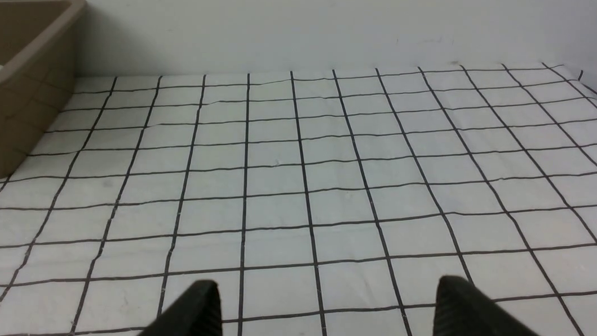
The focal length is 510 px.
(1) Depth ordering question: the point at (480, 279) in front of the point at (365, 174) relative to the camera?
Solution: yes
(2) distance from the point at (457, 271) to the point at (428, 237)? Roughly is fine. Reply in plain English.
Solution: Estimated: 3cm.
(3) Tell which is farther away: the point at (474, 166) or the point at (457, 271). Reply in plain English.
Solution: The point at (474, 166) is more distant.
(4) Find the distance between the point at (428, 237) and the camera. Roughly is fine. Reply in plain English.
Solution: Looks like 36cm.
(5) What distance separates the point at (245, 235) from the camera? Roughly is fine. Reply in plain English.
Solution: It's about 37cm away.
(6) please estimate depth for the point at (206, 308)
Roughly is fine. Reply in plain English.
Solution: Somewhere near 10cm.
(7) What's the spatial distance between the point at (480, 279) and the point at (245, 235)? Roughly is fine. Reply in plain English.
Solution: I'd say 16cm.
